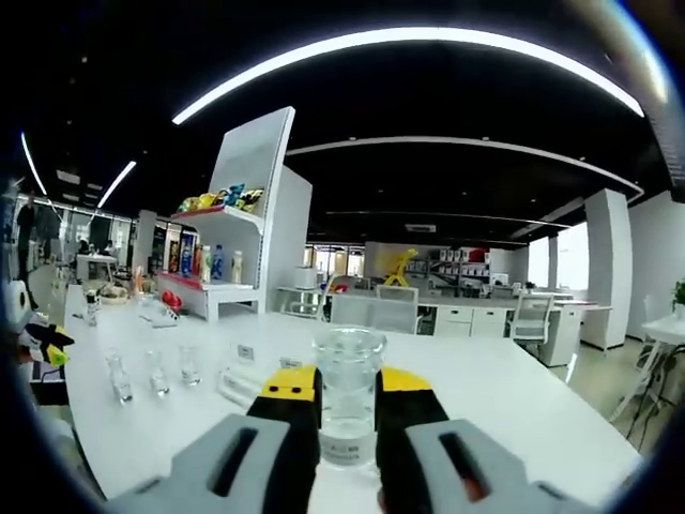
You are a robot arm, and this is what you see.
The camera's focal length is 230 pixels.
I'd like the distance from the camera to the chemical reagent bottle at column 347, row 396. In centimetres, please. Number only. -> 9
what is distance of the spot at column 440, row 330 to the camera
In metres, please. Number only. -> 2.18
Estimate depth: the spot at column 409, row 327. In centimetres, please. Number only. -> 111
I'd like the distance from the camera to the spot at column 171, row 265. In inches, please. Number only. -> 44
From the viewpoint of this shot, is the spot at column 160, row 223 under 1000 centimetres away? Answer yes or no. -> Yes
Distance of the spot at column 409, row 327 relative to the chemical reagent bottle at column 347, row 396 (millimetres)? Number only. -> 1103
